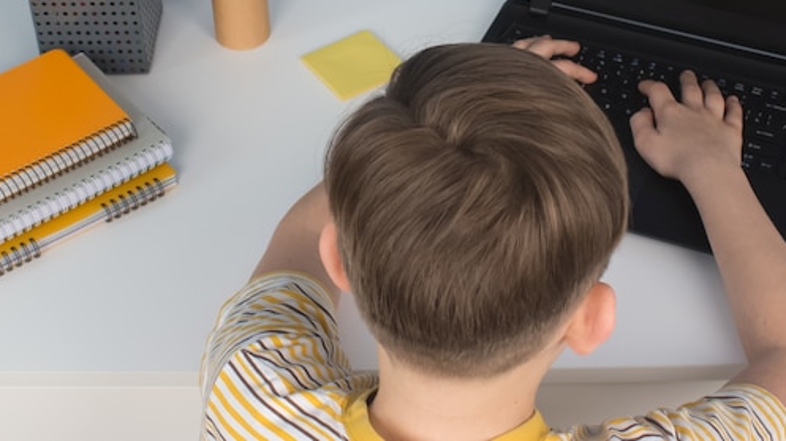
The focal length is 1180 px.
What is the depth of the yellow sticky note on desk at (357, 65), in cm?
124.7
